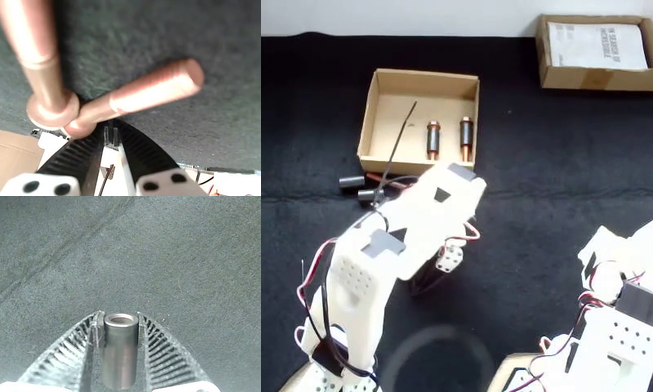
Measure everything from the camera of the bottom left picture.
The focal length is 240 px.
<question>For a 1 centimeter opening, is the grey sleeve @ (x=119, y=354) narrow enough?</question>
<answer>No</answer>
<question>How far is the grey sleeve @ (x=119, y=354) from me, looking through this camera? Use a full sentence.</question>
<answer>From where the picture was taken, the grey sleeve @ (x=119, y=354) is about 12 centimeters away.</answer>
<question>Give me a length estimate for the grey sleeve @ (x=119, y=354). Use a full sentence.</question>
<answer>At full length, the grey sleeve @ (x=119, y=354) measures close to 4 centimeters.</answer>
